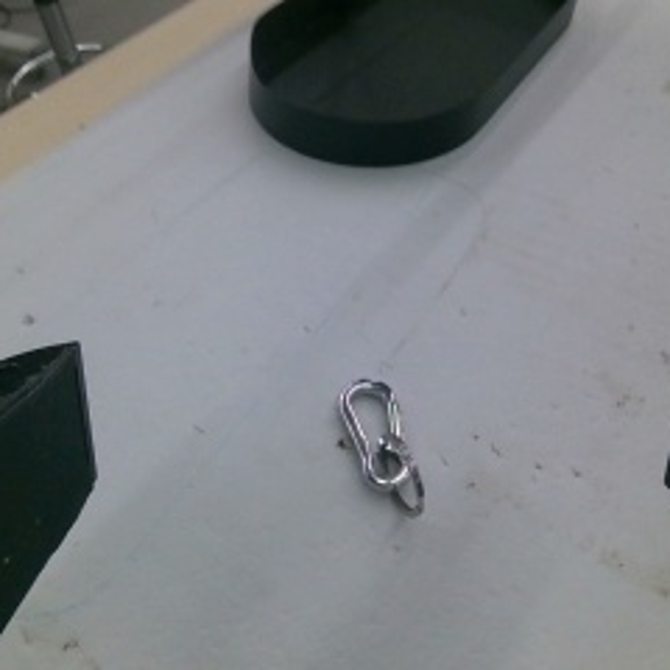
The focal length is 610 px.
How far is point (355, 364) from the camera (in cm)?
25.6
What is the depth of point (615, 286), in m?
0.281
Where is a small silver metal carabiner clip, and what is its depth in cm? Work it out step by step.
Pixel: (389, 470)
Endpoints: (359, 380), (403, 510)
Size in the image = √((403 - 359)² + (510 - 380)²) = 137 px
Actual size ≈ 5.5 cm
Distance from the camera = focal length × actual size / size in the image = 610 × 5.5 / 137 = 24.5 cm
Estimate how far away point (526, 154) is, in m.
0.343
